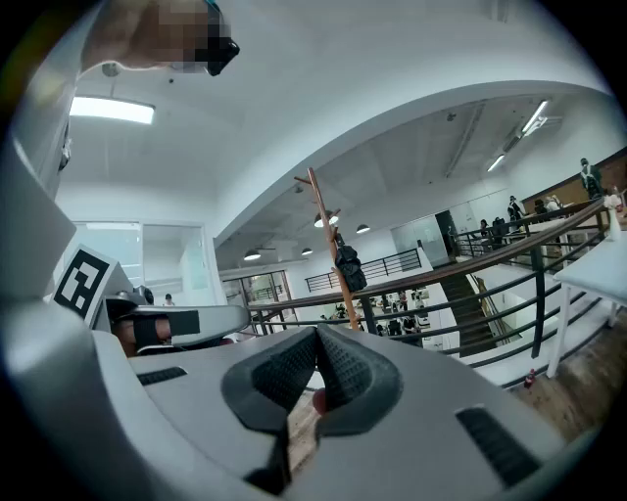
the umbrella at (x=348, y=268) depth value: 2.1 ft
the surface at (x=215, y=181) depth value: 7.7 ft
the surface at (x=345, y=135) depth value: 3.4 ft
